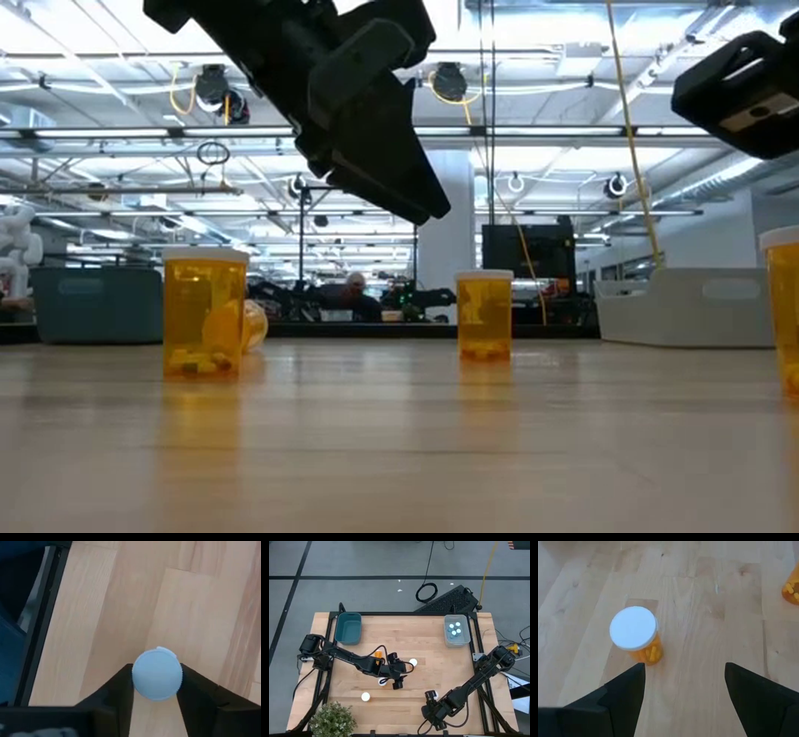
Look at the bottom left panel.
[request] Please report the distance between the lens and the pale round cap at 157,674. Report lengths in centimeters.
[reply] The pale round cap at 157,674 sits 8.8 centimeters from the camera.
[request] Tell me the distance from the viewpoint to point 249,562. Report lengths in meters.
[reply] Relative to the camera, point 249,562 sits at a depth of 0.147 meters.
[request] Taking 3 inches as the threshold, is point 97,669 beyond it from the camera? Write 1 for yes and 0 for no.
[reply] 1
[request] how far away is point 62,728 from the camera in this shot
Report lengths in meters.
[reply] In camera coordinates, point 62,728 has a depth of 0.036 meters.
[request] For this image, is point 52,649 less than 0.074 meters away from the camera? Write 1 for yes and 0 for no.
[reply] 0
